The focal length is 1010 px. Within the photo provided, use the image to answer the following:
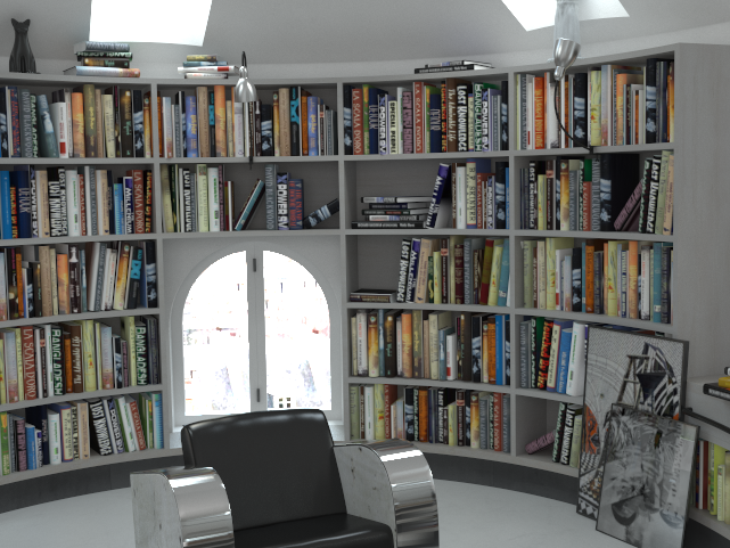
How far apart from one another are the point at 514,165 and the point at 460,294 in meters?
0.71

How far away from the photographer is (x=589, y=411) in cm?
452

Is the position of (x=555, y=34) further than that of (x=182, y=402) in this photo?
No

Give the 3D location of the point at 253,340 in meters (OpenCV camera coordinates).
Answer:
(-0.63, 0.37, 5.71)

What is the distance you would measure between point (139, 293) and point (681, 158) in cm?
289

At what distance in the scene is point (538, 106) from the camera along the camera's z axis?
4.71 metres

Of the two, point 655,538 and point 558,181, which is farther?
point 558,181

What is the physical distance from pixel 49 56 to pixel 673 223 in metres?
3.17

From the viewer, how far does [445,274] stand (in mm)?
5086

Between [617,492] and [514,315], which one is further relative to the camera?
[514,315]

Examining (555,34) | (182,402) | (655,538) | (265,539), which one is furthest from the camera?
(182,402)

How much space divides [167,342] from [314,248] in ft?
3.10

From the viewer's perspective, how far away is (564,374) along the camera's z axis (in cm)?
472

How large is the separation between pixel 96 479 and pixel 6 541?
2.35ft

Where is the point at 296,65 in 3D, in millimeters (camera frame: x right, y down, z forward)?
(-370, -1131, 5485)

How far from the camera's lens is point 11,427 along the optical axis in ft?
15.9

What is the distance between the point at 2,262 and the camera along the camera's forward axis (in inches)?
187

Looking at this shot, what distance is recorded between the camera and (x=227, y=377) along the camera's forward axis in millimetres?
30346

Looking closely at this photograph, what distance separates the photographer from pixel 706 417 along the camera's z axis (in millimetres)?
3861

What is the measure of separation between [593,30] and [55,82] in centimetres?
260

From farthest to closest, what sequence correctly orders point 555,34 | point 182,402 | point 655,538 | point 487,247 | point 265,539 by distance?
point 182,402
point 487,247
point 555,34
point 655,538
point 265,539

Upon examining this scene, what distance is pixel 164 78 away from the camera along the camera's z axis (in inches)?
213

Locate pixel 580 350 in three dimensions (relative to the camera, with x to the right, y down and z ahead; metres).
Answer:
(1.00, 0.35, 4.65)
